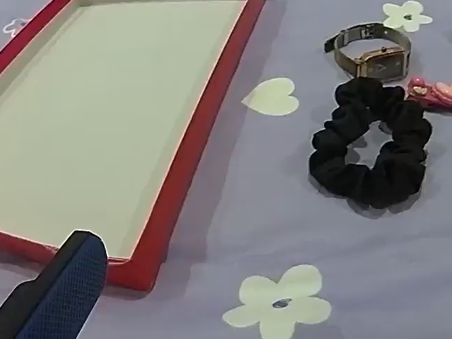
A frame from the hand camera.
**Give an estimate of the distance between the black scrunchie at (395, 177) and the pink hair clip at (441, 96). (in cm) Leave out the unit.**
8.4

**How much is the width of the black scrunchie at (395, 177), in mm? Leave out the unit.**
56

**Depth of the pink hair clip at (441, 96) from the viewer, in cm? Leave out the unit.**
26.0

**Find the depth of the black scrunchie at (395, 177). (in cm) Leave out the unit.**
20.2

